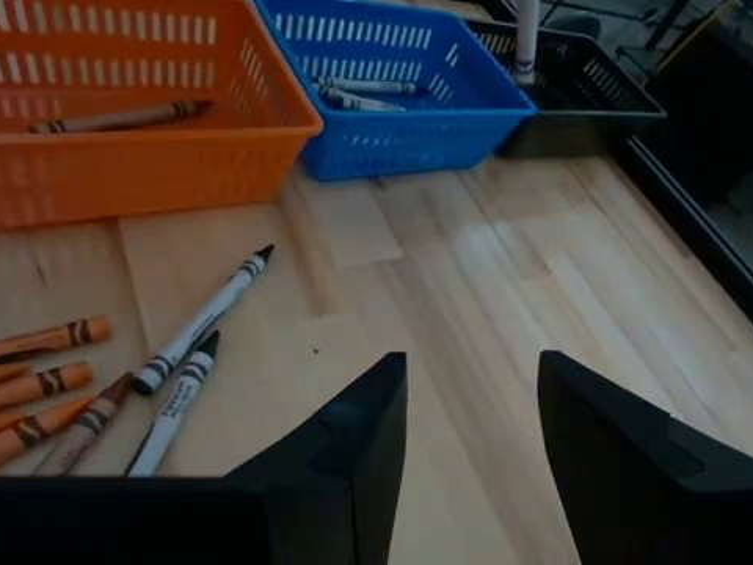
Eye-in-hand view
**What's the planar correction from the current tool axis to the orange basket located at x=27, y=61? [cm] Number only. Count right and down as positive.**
[-20.3, -7.1]

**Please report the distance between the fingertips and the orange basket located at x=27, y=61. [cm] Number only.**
27.3

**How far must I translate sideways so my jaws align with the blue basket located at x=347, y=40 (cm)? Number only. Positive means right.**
-6.2

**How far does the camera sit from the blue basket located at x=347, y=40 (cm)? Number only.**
33.8

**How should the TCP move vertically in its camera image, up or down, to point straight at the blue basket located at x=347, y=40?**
up

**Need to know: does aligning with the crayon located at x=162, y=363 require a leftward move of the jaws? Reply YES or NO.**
YES

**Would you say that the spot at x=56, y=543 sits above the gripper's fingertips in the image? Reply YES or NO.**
NO

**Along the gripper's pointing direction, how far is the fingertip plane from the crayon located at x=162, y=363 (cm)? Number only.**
7.6

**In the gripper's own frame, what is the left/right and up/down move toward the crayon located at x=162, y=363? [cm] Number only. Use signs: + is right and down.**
[-11.2, 4.2]

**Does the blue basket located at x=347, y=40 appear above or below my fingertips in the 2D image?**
above

